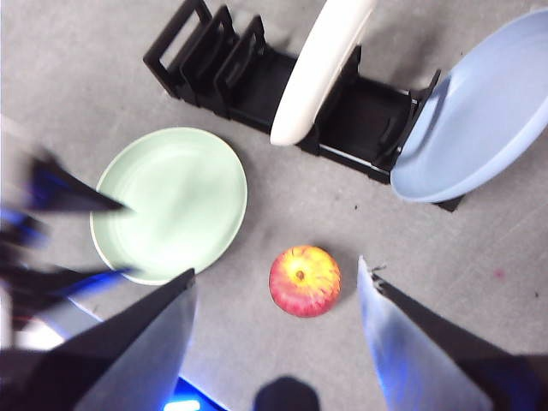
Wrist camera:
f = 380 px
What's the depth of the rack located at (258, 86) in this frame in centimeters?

51.7

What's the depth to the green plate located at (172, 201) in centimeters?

48.5

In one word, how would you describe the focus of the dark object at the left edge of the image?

Blurry

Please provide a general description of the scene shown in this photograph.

A speckled grey surface is seen from above, with a black rack holding a white plate and a pale blue plate upright. A pale green plate and a red and yellow apple lie on the surface. The gripper's fingers extend into view from the bottom, and a blurred dark object with finger-like parts appears at the left.

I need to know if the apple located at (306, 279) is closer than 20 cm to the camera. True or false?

False.

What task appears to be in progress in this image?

Handling an apple and plates

